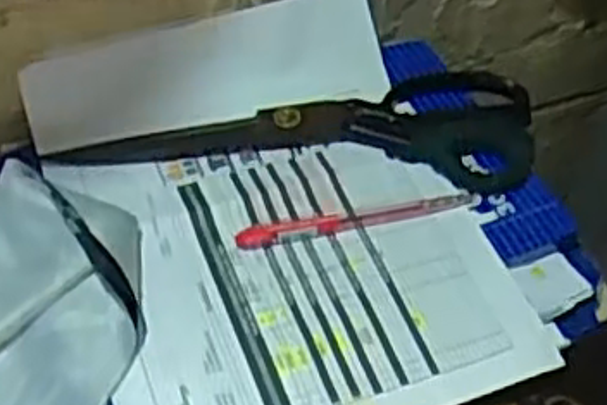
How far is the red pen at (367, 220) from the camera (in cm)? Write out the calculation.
Opposite edges: (235, 241), (476, 196)
Real size across the line of sight: about 13.5 cm
Size in pixels = sqrt((476 - 235)^2 + (241 - 196)^2) = 245 px
Focal length: about 1050 px
Distance = focal length * real size / size in pixels = 1050 * 13.5 / 245 = 57.9 cm
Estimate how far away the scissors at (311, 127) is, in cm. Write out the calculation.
Opposite edges: (41, 154), (514, 189)
Real size across the line of sight: about 28.5 cm
Size in pixels = sqrt((514 - 41)^2 + (189 - 154)^2) = 474 px
Distance = focal length * real size / size in pixels = 1050 * 28.5 / 474 = 63.1 cm
